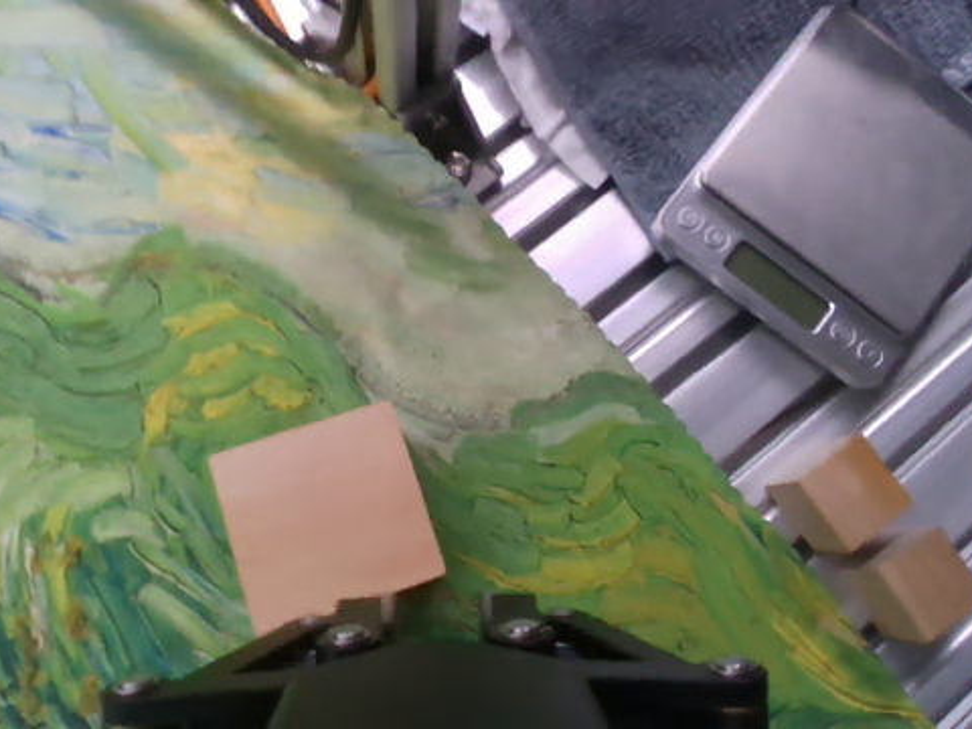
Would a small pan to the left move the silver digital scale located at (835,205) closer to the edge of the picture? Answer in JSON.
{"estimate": "yes"}
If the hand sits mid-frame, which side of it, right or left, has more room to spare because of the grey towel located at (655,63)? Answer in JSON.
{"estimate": "left"}
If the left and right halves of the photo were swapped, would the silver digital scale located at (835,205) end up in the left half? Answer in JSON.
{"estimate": "yes"}
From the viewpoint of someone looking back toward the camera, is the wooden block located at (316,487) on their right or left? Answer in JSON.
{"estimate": "right"}
